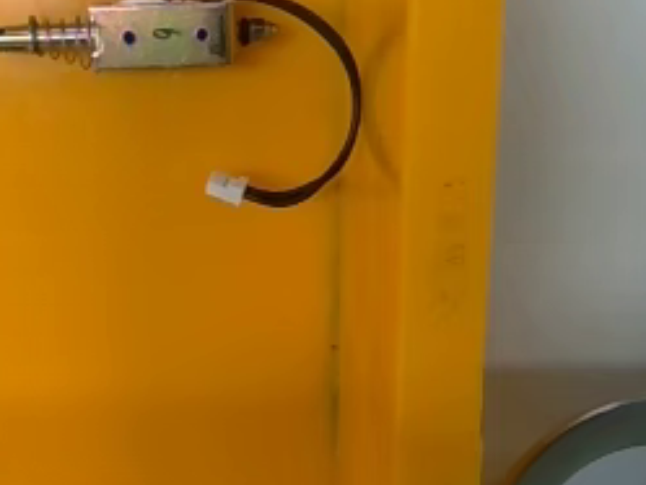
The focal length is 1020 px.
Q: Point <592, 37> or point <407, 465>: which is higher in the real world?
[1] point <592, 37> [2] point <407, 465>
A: 2
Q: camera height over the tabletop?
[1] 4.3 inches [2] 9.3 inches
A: 2
